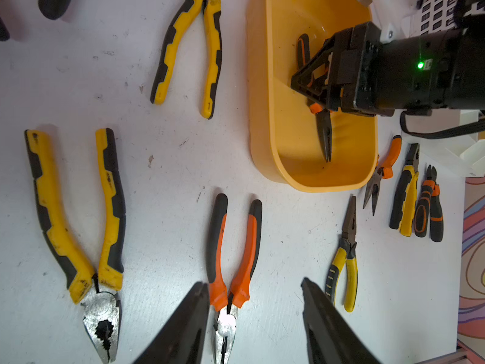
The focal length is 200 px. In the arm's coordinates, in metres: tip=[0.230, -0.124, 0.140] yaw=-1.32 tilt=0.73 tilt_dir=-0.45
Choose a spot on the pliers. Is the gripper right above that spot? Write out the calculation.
Pliers: pixel (92, 287)
Spot straight below the gripper: (190, 239)
Error right in the image ≈ -0.078 m
Error up in the image ≈ -0.024 m
Image right, in the arm's axes = (cos(yaw), sin(yaw)) = (cos(-1.32), sin(-1.32)) = (0.248, -0.969)
Image up, in the arm's axes = (-sin(yaw), cos(yaw)) = (0.969, 0.248)
Move = error right * image right + error up * image up = -0.078 * (0.248, -0.969) + (-0.024) * (0.969, 0.248) = (-0.043, 0.070) m
Target = tip + move = (0.230, -0.124) + (-0.043, 0.070) = (0.187, -0.054) m
Length of the move = sqrt((-0.043)^2 + 0.070^2) = 0.082 m
Lined up (within 0.02 m)? 0.082 >= 0.02, so no
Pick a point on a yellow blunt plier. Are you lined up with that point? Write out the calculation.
Yellow blunt plier: pixel (187, 14)
Spot straight below the gripper: (190, 239)
Error right in the image ≈ -0.012 m
Error up in the image ≈ 0.206 m
Image right, in the arm's axes = (cos(yaw), sin(yaw)) = (cos(-1.32), sin(-1.32)) = (0.248, -0.969)
Image up, in the arm's axes = (-sin(yaw), cos(yaw)) = (0.969, 0.248)
Move = error right * image right + error up * image up = -0.012 * (0.248, -0.969) + 0.206 * (0.969, 0.248) = (0.197, 0.063) m
Target = tip + move = (0.230, -0.124) + (0.197, 0.063) = (0.427, -0.061) m
Length of the move = sqrt(0.197^2 + 0.063^2) = 0.207 m
Lined up (within 0.02 m)? 0.207 >= 0.02, so no
